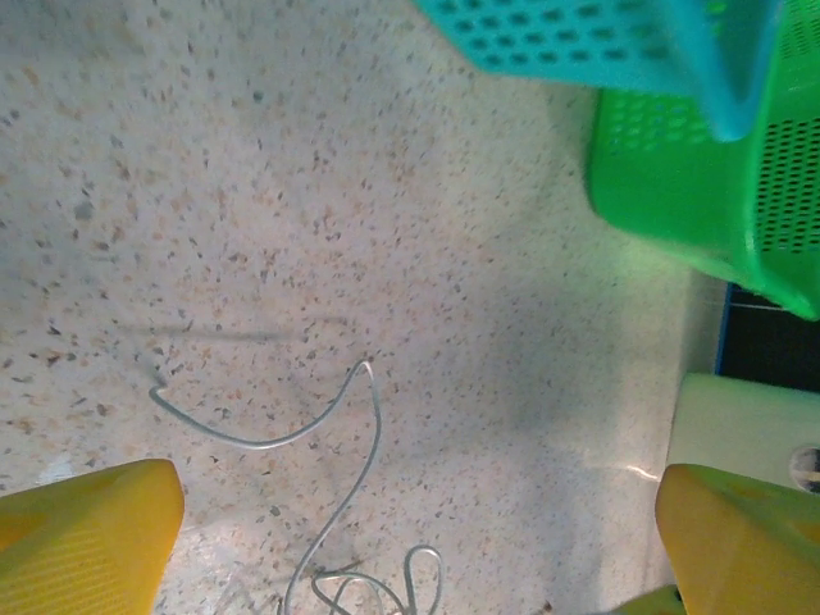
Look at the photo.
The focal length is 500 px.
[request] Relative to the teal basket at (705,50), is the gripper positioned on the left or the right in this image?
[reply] left
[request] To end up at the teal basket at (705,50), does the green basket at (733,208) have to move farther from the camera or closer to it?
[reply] closer
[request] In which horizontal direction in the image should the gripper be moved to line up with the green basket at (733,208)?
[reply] right
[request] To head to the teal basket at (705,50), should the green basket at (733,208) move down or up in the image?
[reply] up
